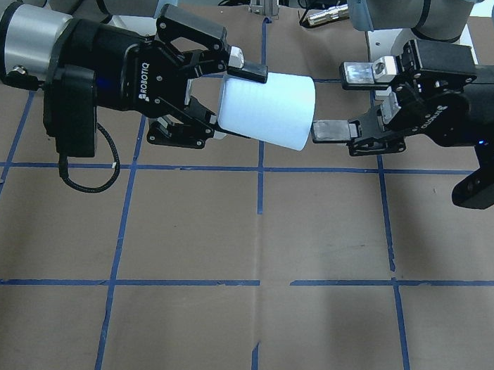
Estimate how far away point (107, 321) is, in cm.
80.4
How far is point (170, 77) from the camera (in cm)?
45.1
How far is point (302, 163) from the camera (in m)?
0.984
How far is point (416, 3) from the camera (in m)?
0.938
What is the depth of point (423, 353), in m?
0.804
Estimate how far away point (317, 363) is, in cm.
79.3
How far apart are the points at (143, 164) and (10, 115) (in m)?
0.302
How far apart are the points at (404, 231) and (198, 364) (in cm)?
43.4
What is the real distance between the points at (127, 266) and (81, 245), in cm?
9.3
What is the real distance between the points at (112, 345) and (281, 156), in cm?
46.4
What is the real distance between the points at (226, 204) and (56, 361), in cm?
38.3
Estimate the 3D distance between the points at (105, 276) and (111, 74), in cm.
50.3
